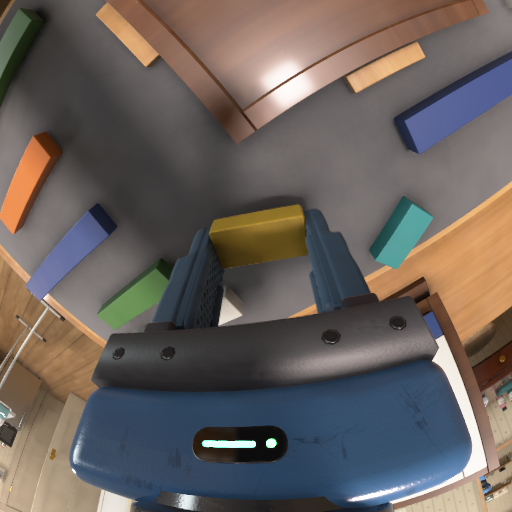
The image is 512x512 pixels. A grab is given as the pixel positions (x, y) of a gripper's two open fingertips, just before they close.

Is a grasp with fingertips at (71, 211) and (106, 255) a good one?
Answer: No

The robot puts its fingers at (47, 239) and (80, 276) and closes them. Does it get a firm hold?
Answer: Yes

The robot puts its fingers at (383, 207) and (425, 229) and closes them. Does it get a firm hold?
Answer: Yes

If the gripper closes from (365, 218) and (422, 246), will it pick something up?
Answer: Yes

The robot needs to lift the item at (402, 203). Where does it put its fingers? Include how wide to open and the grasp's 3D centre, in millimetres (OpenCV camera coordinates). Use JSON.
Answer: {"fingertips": [[364, 219], [423, 242]], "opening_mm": 63, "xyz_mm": [108, -18, 178]}

